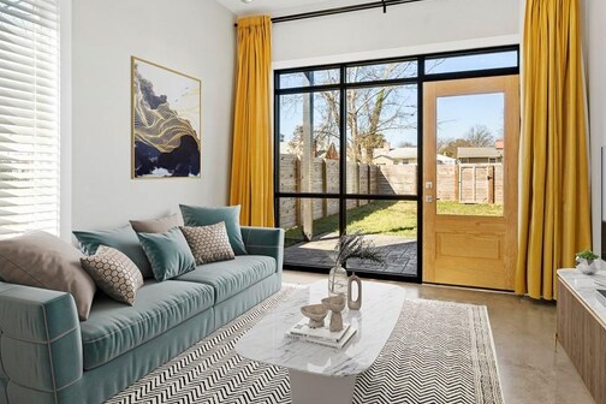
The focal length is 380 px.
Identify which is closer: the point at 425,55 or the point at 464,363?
the point at 464,363

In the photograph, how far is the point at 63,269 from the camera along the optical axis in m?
2.06

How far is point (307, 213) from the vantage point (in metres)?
4.65

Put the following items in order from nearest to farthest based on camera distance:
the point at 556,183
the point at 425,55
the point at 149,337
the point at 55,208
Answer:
the point at 149,337
the point at 55,208
the point at 556,183
the point at 425,55

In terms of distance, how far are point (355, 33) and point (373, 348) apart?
332 cm

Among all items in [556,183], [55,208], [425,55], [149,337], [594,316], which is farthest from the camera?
[425,55]

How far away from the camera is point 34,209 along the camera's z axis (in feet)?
8.48

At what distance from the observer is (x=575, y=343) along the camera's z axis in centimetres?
218

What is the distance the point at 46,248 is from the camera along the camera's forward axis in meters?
2.12

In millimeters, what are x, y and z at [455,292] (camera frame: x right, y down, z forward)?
(1467, 867, 3685)

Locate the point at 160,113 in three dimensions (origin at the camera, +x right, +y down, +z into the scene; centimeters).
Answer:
(-128, -80, 350)

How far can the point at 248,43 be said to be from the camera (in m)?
4.40

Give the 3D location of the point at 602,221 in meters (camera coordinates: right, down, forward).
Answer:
(1.79, 0.12, 2.22)

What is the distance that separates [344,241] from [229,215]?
5.24ft

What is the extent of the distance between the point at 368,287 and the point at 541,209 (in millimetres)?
1863

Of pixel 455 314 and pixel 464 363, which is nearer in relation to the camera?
pixel 464 363

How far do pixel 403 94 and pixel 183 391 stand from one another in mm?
3365

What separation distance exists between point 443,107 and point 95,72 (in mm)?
3098

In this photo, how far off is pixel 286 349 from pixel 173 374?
0.85 metres

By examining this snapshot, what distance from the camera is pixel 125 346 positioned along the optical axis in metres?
2.03

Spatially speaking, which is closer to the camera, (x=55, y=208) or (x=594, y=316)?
(x=594, y=316)

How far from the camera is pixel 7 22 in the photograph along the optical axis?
239cm

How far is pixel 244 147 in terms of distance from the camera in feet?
14.6
